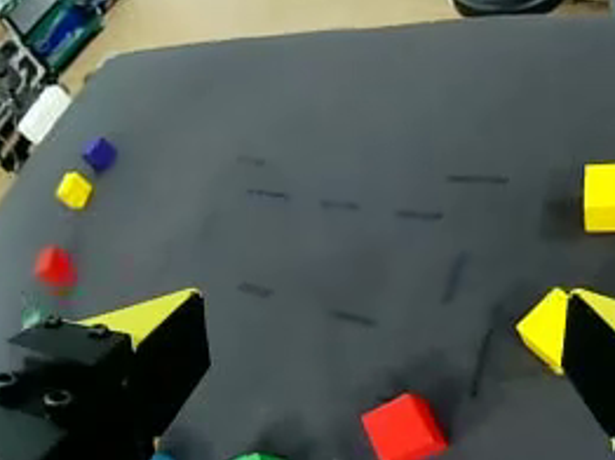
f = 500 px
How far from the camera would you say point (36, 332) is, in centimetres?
8.4
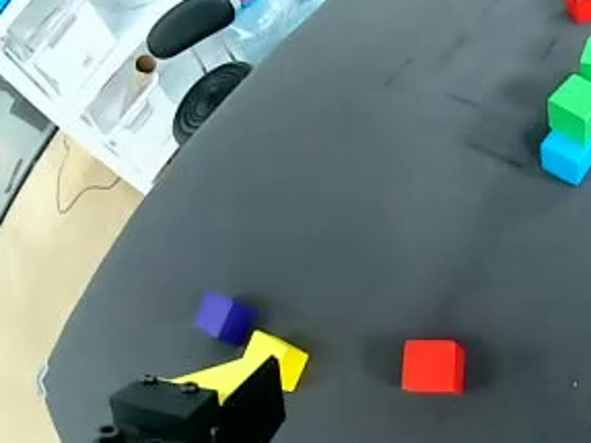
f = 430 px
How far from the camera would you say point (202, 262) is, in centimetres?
39.3
